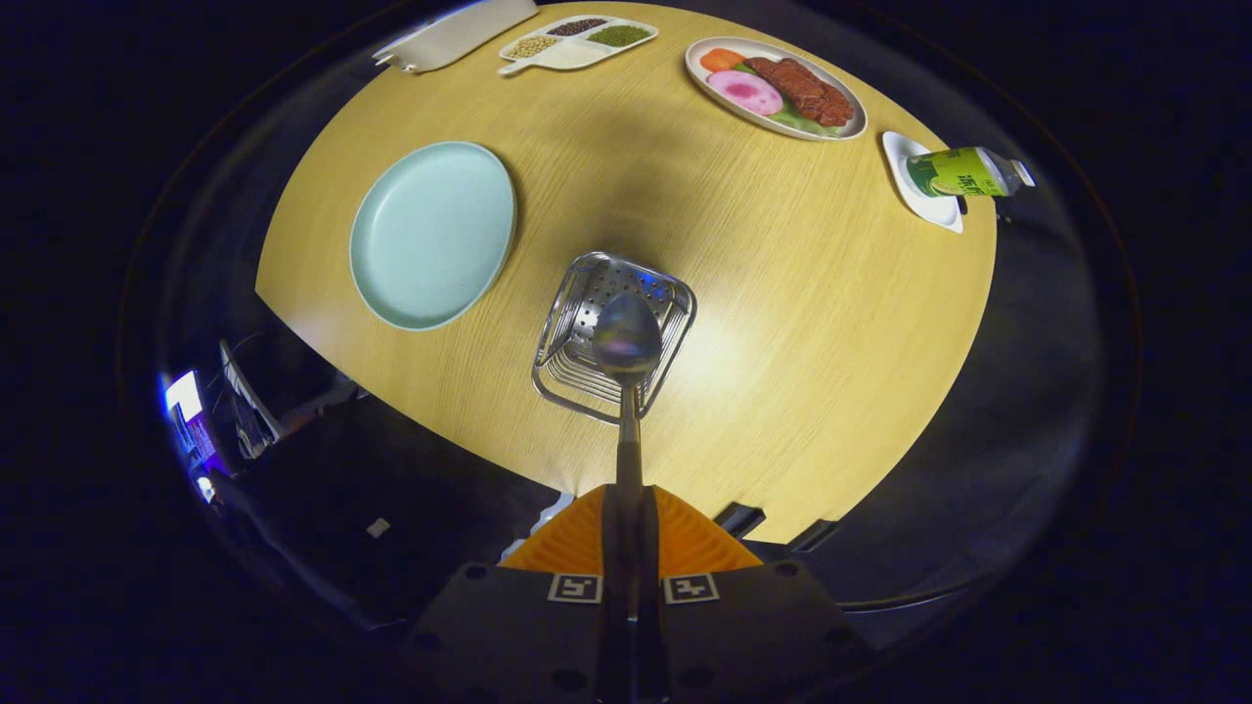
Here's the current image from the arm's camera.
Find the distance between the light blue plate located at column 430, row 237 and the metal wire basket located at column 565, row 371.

20.7 centimetres

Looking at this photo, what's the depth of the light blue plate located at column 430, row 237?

24.2 centimetres

